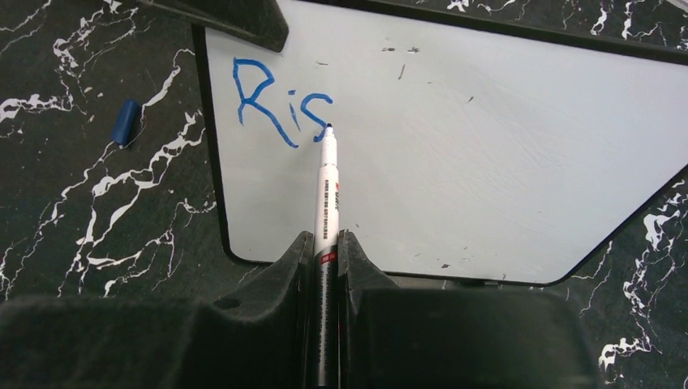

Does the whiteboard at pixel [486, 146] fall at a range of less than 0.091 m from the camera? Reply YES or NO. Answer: NO
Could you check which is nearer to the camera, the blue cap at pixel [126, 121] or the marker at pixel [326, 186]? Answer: the marker
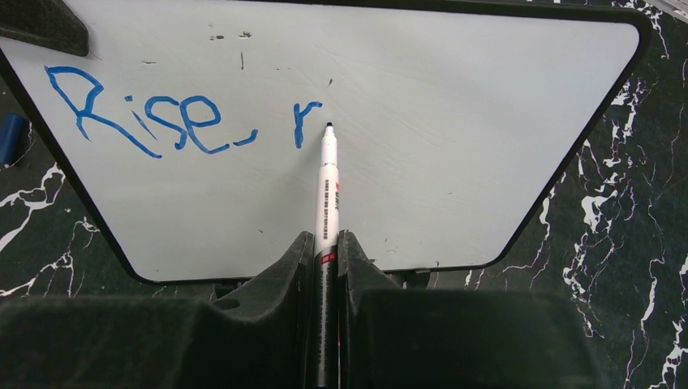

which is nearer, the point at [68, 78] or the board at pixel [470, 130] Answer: the point at [68, 78]
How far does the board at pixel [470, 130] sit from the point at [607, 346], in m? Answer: ~0.308 m
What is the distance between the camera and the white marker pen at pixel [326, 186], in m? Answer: ~0.158 m
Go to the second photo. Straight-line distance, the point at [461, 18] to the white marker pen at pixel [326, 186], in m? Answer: ~0.093 m
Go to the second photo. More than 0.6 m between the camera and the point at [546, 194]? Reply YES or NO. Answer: NO
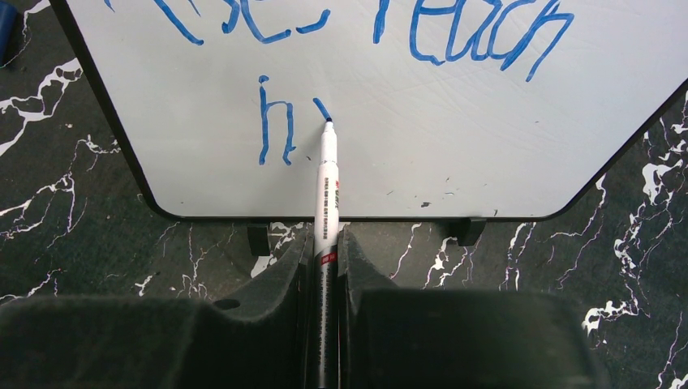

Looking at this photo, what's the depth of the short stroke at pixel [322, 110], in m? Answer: ~0.177 m
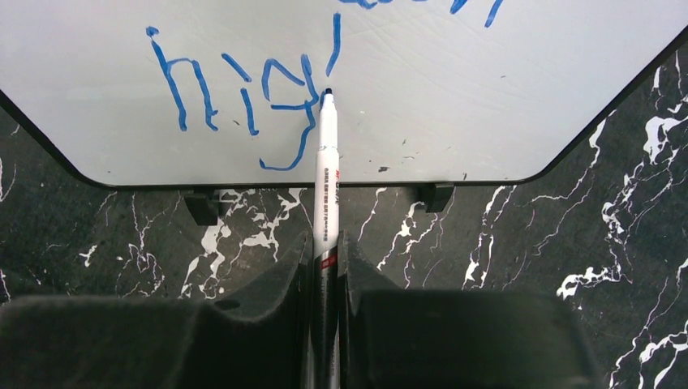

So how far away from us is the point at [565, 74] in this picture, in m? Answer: ~0.162 m
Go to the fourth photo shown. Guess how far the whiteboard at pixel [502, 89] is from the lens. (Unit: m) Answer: ~0.168 m
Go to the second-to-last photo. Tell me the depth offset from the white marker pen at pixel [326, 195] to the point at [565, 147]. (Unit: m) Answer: ~0.059 m
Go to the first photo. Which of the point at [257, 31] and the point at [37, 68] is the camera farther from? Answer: the point at [37, 68]
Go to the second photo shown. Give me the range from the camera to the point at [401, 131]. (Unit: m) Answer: ~0.191 m
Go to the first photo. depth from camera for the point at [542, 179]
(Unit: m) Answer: ~0.233 m
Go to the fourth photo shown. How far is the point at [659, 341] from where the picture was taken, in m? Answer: ~0.314 m
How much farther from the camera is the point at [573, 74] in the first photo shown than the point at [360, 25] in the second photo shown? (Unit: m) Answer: 0.030 m
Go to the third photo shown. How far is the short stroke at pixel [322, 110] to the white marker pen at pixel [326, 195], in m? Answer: ~0.050 m
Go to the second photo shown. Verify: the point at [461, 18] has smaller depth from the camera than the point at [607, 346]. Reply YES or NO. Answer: YES
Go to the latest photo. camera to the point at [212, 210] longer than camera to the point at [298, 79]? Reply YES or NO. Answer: YES
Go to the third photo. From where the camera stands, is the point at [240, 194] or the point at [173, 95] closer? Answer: the point at [173, 95]
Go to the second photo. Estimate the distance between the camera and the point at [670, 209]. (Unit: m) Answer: ~0.386 m
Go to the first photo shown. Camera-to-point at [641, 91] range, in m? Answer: ~0.187 m
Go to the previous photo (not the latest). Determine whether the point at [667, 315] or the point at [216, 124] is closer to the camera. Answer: the point at [216, 124]
